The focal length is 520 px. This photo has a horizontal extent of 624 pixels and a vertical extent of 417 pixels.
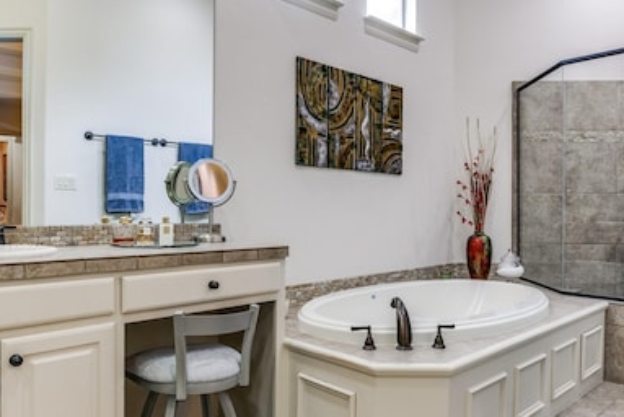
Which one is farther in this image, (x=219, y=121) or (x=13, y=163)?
(x=219, y=121)

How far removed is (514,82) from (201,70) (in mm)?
2550

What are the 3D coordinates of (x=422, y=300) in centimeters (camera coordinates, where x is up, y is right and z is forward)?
(-59, 72, 332)

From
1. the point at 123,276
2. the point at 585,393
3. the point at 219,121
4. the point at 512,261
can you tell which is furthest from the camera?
the point at 512,261

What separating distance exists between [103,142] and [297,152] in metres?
1.04

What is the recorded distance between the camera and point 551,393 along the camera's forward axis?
8.61 feet

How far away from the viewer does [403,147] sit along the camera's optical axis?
3570 millimetres

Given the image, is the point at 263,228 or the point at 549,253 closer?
the point at 263,228

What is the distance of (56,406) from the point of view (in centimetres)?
165

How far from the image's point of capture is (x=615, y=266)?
3466 mm

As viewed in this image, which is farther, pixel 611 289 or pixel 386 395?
pixel 611 289

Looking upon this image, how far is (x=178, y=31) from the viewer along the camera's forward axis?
2.42 m

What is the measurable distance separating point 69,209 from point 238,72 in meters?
1.05

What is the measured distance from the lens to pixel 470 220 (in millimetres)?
3984

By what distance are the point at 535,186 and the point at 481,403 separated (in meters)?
2.20

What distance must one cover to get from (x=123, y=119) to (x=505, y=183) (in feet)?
9.39

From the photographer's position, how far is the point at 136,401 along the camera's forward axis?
2.33m

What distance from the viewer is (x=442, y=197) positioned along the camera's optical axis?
389cm

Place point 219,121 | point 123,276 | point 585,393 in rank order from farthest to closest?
point 585,393 > point 219,121 > point 123,276

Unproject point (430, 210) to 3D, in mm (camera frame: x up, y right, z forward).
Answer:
(-17, 883, 3796)

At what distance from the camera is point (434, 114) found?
3.82 m

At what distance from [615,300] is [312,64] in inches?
96.6

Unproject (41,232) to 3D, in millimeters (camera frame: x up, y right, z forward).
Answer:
(-92, -1052, 2059)
